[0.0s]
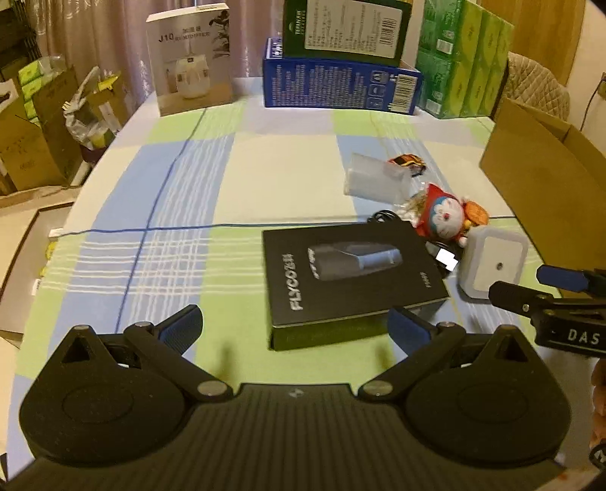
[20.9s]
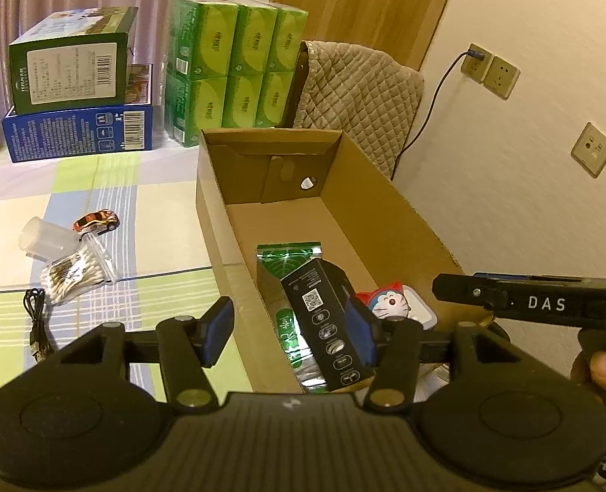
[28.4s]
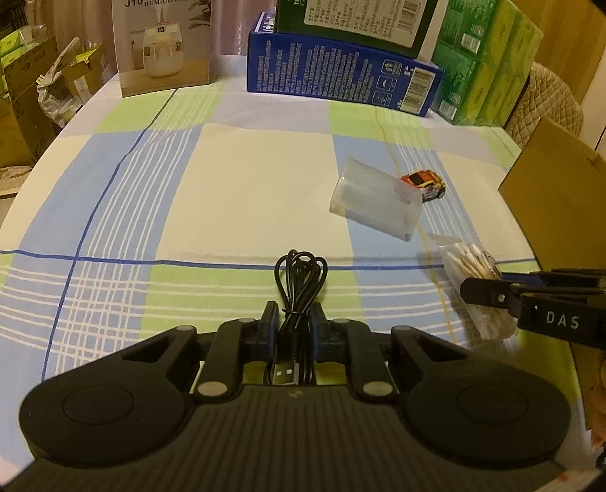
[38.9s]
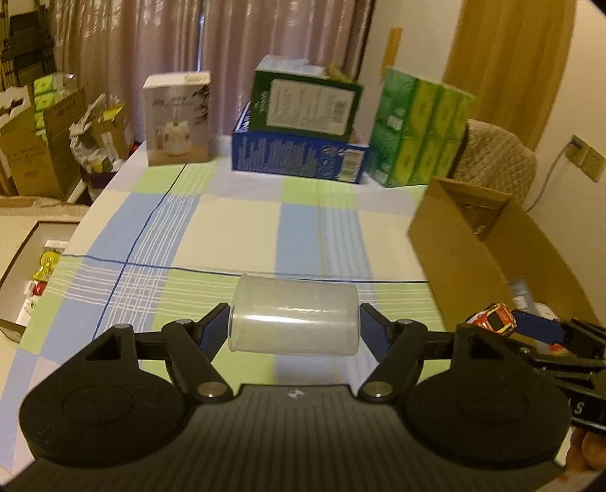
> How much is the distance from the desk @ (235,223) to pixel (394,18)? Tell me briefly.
Close to 41.7 inches.
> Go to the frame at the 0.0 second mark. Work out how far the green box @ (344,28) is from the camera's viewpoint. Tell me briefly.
Somewhere near 13.5 inches.
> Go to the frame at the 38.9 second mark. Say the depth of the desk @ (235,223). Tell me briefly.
Roughly 17.8 inches.
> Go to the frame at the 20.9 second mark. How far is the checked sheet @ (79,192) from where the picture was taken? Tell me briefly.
Depth: 16.2 inches.
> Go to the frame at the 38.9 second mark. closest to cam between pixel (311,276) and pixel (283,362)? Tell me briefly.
It looks like pixel (283,362) is nearer.
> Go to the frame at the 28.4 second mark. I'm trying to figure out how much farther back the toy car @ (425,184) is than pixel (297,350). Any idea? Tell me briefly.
Approximately 4.5 inches.
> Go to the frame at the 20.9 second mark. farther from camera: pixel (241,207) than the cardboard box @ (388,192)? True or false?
True.
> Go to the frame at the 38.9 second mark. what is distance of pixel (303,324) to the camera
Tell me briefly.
Somewhere near 5.4 inches.
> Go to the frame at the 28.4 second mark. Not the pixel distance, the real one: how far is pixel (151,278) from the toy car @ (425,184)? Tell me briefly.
Roughly 9.8 inches in a straight line.
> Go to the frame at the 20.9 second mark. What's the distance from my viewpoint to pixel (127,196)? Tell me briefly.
Approximately 17.2 inches.
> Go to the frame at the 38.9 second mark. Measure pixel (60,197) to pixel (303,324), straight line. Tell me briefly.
It's about 47.2 inches.
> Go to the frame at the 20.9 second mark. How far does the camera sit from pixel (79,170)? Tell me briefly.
Somewhere near 17.2 inches.
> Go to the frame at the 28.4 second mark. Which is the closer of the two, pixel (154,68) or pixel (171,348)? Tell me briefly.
Closer: pixel (171,348)
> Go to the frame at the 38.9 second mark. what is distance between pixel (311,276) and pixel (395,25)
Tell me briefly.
They're about 41.7 inches apart.
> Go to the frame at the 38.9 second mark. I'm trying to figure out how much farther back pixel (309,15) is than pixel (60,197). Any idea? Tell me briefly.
by 9.6 inches
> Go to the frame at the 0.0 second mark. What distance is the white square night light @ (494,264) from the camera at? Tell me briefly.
The white square night light @ (494,264) sits about 8.0 inches away.
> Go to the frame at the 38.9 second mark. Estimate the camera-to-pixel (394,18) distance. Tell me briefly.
It's roughly 32.2 inches from the lens.
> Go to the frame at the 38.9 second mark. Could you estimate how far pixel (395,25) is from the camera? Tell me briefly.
32.5 inches or so.
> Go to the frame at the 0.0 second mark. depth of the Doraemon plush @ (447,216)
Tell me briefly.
It's roughly 8.9 inches from the lens.
